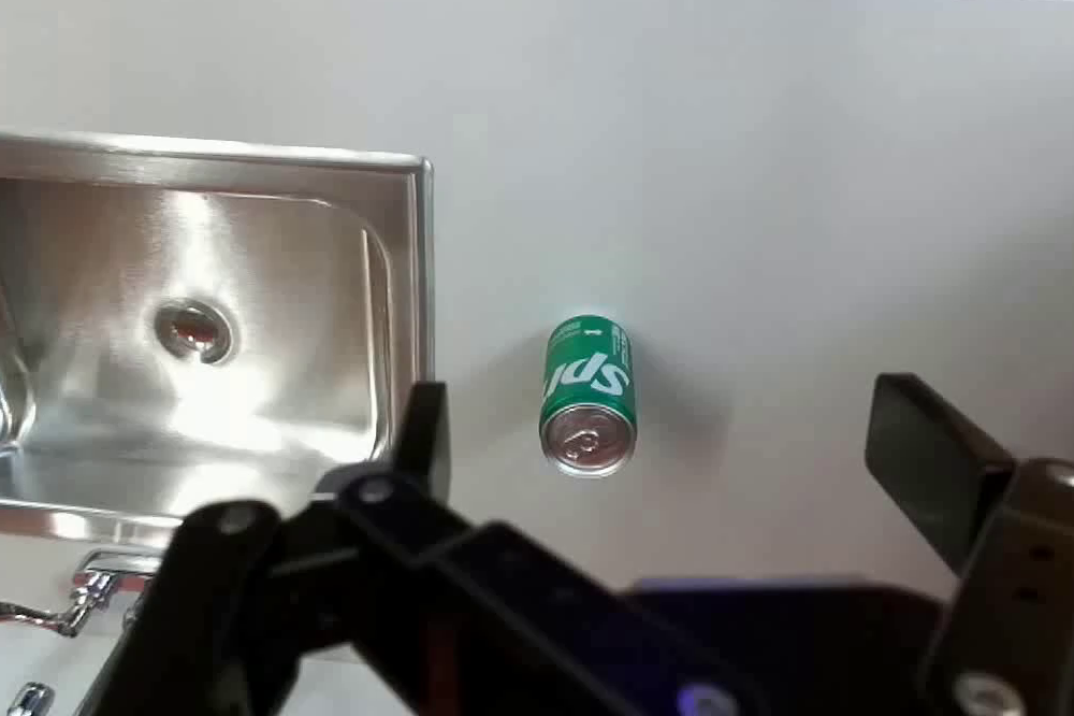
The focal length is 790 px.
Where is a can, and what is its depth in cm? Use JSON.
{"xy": [589, 377], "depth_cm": 47.8}
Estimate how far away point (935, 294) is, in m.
0.496
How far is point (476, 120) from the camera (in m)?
0.475
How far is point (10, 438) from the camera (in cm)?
71.0
